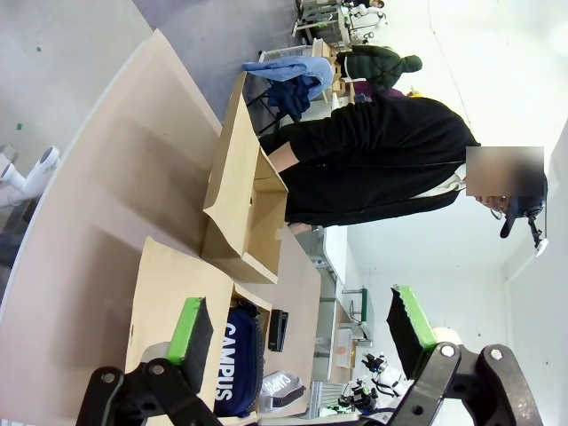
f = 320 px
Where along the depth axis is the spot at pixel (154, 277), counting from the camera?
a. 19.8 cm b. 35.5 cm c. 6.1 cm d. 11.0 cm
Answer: b
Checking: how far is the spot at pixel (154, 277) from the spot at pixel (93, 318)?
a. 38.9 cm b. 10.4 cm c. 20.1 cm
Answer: b
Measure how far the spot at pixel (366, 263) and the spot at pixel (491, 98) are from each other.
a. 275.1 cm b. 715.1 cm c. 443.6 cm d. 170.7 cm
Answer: a
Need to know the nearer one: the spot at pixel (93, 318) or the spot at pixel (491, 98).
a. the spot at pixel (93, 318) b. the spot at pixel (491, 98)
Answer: a
